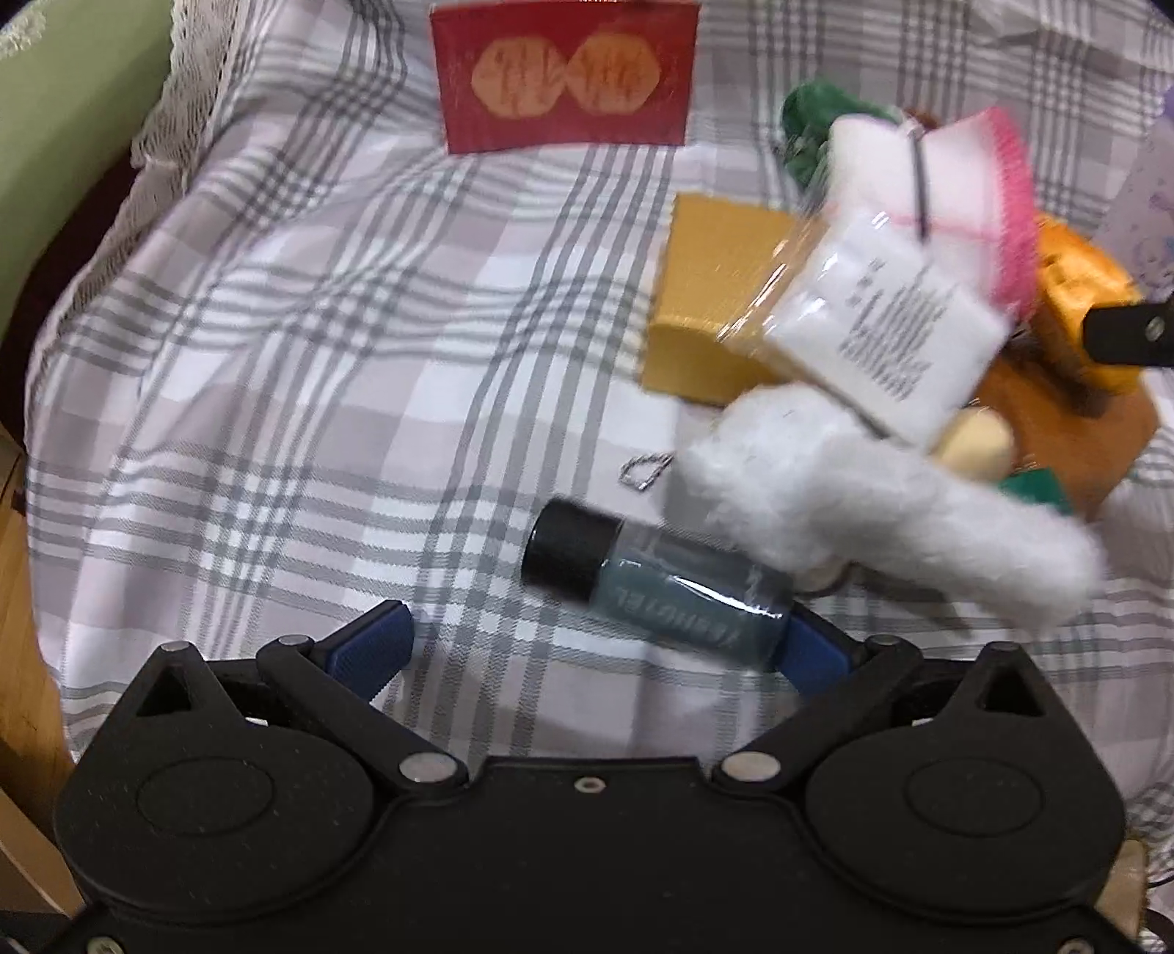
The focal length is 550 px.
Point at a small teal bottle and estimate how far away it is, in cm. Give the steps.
Position in the image: (661, 588)
Endpoints: (642, 629), (673, 533)
Size in pixels = sqrt((673 - 642)**2 + (629 - 533)**2) = 101 px
Actual size ~ 2.6 cm
Depth = focal length * actual size / size in pixels = 550 * 2.6 / 101 = 14.2 cm
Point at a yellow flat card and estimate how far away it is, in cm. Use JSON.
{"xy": [712, 294], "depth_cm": 16.6}
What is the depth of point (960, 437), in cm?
14.5
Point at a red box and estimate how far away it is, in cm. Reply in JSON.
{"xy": [566, 81], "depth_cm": 23.6}
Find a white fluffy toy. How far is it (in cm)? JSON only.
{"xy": [881, 507], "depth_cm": 10.6}
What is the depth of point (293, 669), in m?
0.08
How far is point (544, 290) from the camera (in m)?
0.21
